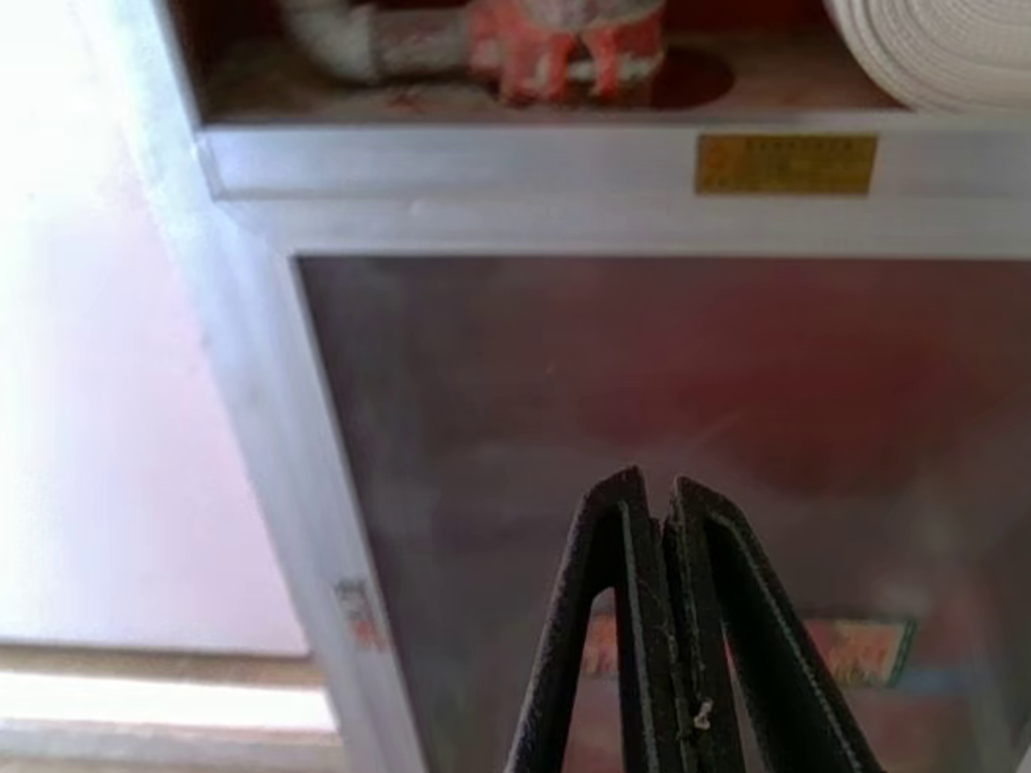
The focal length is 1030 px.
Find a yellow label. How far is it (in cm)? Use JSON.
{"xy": [745, 165], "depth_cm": 52.4}
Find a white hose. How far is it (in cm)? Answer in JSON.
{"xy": [983, 40], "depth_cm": 50.1}
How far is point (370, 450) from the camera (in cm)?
69.0
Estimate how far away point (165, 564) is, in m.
1.127
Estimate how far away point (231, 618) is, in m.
1.192
